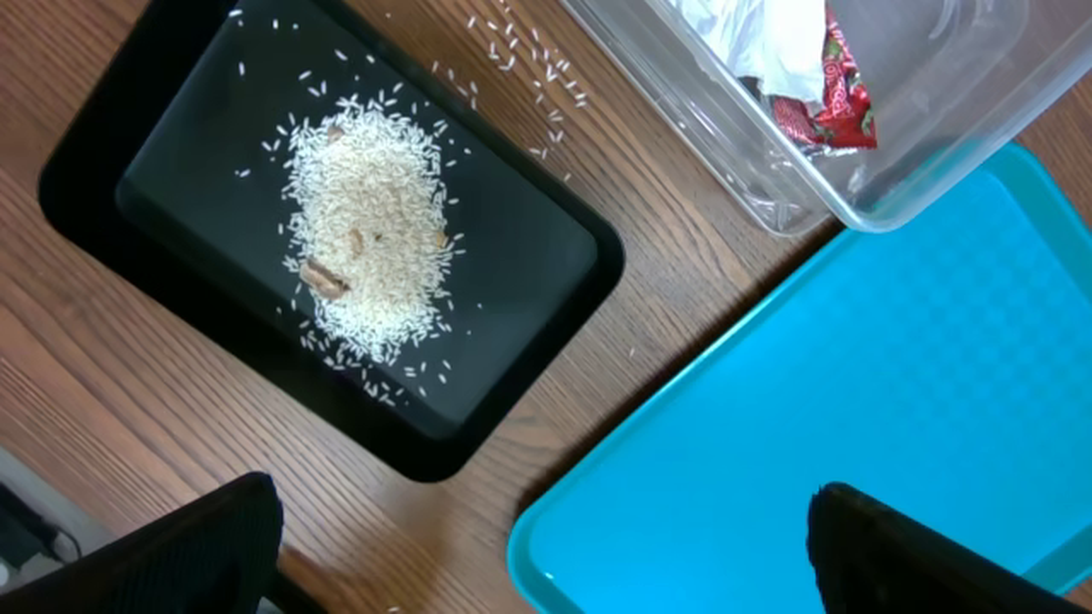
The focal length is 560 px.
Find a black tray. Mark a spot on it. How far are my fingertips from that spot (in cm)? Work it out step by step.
Where the fingertips would meet: pixel (544, 505), depth ≈ 9.5 cm
Black tray: pixel (145, 196), depth ≈ 32.2 cm
Ahead = object depth − fingertip depth = 32.2 − 9.5 = 22.7 cm
Right of the fingertips ≈ -23.7 cm
Down from the fingertips ≈ -10.0 cm
Distance = √(ahead² + right² + down²) = √(22.7² + (-23.7)² + (-10.0)²) = 34.3 cm
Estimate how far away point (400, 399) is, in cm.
35.3
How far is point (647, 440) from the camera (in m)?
0.361
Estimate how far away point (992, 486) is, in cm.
37.5
